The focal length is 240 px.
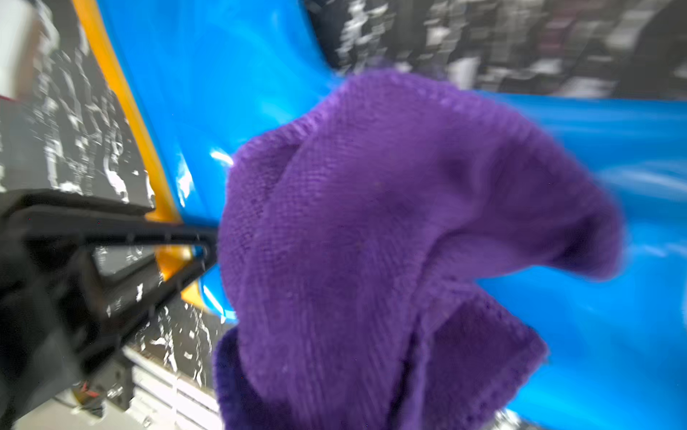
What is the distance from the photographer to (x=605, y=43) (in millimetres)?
112

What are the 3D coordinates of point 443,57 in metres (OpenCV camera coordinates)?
(0.052, -0.076, 0.129)

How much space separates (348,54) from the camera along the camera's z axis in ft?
0.460

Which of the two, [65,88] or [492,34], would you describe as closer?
[492,34]

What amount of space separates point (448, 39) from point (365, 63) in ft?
0.141

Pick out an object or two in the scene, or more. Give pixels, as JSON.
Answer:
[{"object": "cloth", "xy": [373, 241]}]

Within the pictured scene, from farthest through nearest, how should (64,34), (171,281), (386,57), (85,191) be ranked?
(85,191) → (64,34) → (386,57) → (171,281)

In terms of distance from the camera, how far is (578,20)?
4.45 inches

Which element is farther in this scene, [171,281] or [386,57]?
[386,57]

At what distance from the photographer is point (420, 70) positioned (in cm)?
13.3

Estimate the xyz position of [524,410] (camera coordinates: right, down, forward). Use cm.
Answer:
(10.2, 10.3, 14.0)

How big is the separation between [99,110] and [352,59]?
22.5 centimetres

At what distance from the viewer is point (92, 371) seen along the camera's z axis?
0.277ft

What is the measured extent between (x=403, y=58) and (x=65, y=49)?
0.928 feet

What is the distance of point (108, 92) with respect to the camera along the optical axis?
0.196m

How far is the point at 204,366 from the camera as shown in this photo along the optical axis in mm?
226

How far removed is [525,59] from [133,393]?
1.459 feet

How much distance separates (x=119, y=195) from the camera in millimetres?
216
